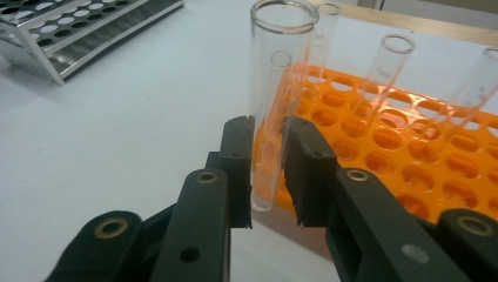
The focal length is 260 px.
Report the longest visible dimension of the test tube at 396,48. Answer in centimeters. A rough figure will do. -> Maybe 7 centimeters.
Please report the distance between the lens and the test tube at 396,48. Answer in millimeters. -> It's roughly 125 millimeters from the lens.
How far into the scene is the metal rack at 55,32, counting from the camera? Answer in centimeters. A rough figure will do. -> The camera is 28 centimeters from the metal rack at 55,32.
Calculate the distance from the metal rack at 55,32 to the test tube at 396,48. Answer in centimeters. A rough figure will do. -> It comes to 34 centimeters.
